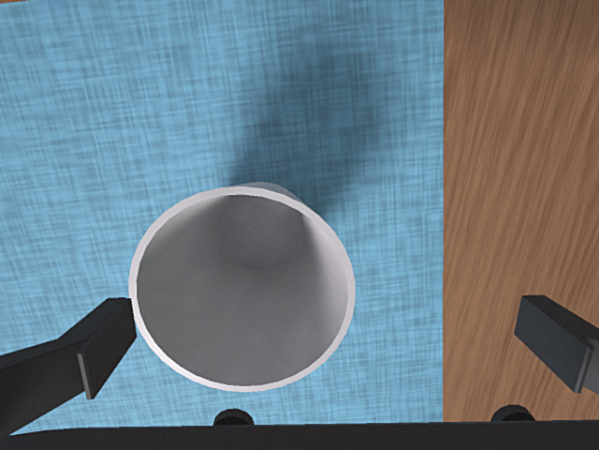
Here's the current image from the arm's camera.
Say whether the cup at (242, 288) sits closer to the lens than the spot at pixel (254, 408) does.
yep

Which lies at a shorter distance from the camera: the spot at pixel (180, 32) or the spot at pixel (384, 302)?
spot at pixel (180, 32)

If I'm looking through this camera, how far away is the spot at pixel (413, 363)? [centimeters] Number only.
27.1

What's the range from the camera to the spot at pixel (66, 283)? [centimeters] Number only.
24.5

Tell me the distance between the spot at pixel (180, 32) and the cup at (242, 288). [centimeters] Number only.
15.7

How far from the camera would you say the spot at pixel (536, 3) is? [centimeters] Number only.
20.6

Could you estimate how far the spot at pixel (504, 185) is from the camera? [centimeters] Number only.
23.5

